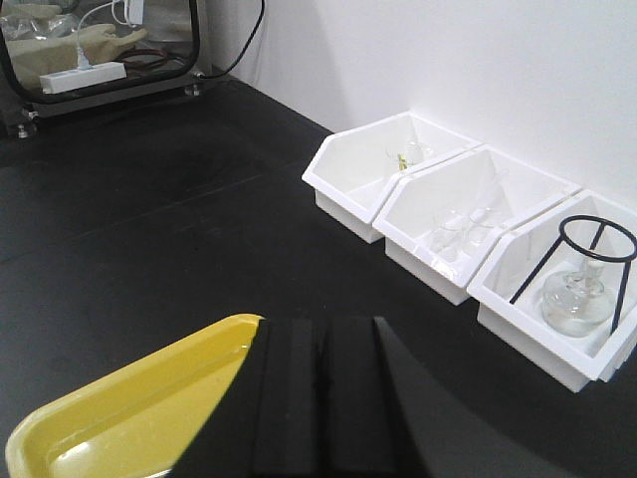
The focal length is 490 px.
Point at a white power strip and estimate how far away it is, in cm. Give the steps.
Position in the image: (83, 76)
Opposite edges: (42, 86), (124, 69)
Size in pixels = √((124 − 42)² + (86 − 69)²) = 84 px
True size ≈ 17.1 cm
Depth = focal length × true size ÷ size in pixels = 490 × 17.1 ÷ 84 = 99.8 cm
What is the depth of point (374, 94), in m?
0.902
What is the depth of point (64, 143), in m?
0.937
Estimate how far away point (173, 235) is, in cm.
72.2
